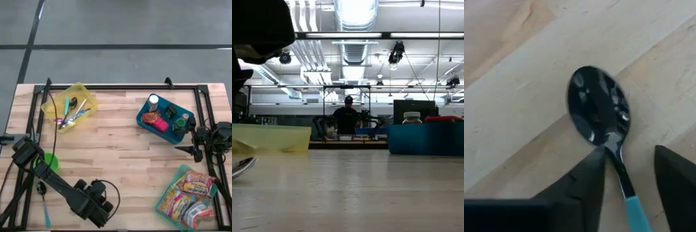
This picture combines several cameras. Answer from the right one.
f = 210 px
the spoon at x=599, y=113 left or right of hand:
left
